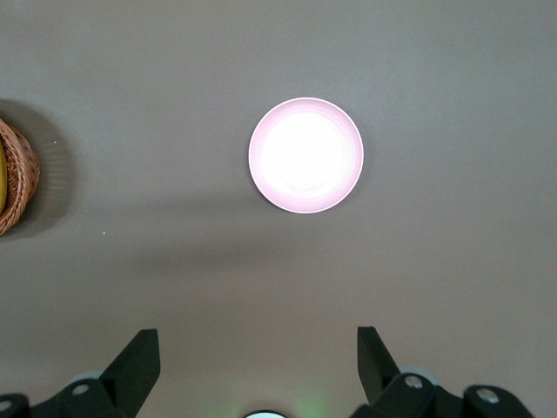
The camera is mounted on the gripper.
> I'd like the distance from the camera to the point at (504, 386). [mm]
667 millimeters
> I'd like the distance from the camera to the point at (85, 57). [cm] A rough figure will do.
58 centimeters
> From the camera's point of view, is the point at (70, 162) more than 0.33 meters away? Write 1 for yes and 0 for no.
1
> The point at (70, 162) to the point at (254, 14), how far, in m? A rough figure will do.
0.42 meters
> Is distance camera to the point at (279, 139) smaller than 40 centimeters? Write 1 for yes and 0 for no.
0
